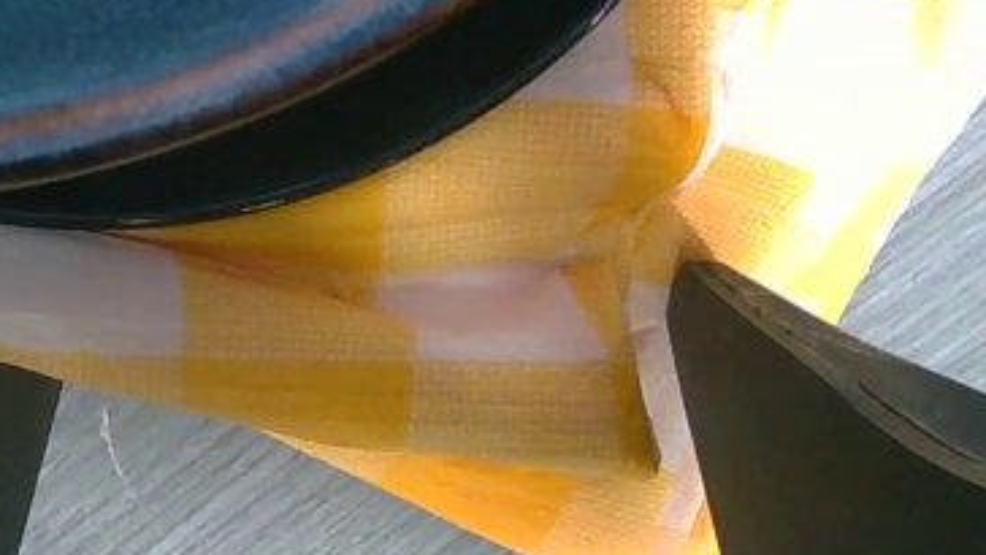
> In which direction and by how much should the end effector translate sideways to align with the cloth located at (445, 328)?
right: 1.0 centimetres
